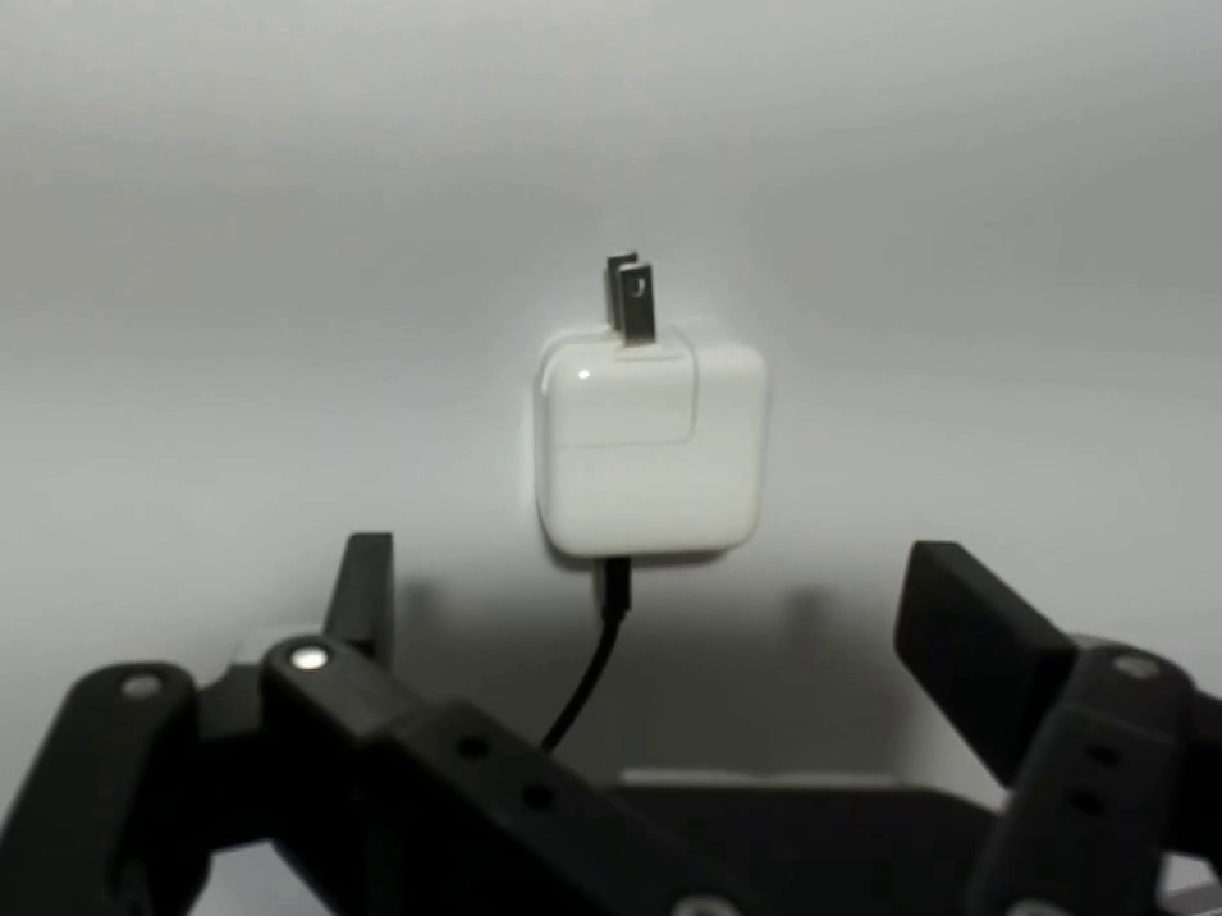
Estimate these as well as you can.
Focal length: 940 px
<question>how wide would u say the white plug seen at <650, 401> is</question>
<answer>51 millimetres wide.</answer>
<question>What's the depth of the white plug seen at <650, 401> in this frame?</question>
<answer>200 millimetres, roughly.</answer>
